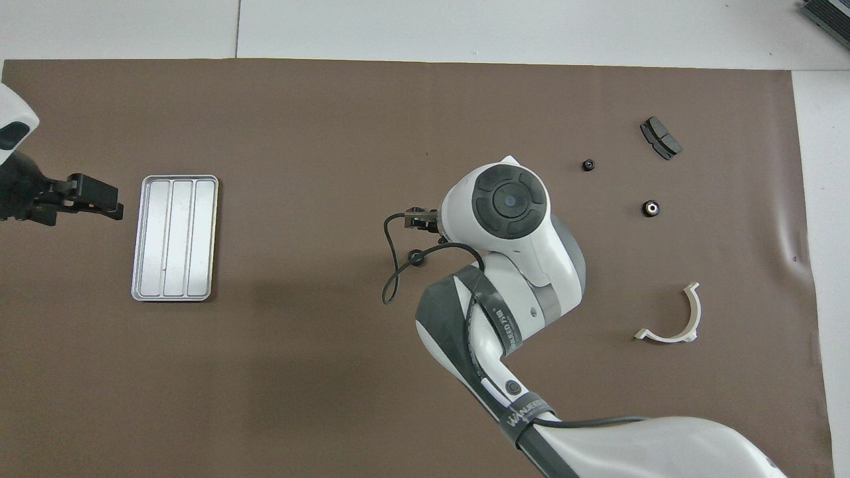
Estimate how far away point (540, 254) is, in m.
0.430
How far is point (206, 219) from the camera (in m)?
0.872
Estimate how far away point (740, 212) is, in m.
0.889
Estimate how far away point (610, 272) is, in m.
0.879
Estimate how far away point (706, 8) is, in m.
0.960
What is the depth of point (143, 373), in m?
0.828
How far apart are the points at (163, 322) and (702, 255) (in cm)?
103.7
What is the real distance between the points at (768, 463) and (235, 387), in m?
0.788
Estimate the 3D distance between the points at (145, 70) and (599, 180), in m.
0.943
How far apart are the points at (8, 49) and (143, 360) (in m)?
0.708
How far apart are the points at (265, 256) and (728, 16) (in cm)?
107.3
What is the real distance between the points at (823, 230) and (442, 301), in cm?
88.2
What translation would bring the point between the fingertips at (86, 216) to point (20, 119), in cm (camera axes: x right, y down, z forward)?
6.8, -8.3, -17.6
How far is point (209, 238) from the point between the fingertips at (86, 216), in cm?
26.1
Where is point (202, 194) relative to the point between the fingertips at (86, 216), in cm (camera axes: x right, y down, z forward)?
1.9, -5.7, 27.7
